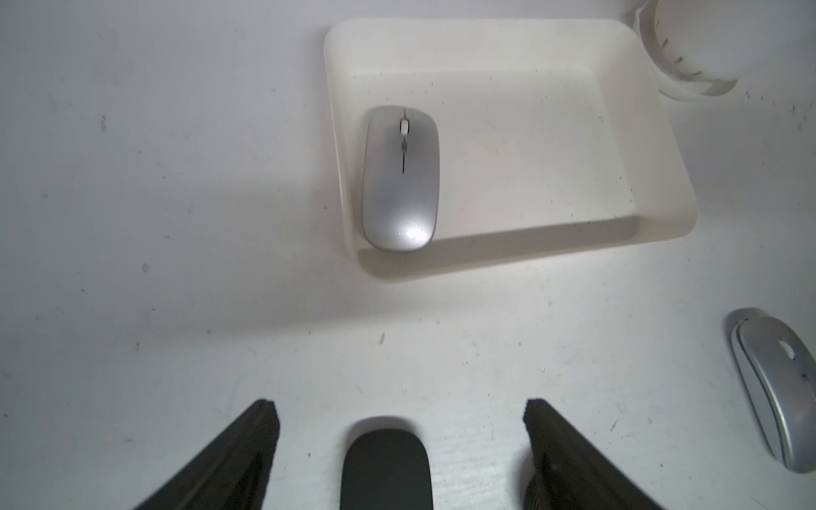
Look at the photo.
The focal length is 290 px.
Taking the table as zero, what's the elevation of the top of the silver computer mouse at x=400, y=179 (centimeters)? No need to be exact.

3

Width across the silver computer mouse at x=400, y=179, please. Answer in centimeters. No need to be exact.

6

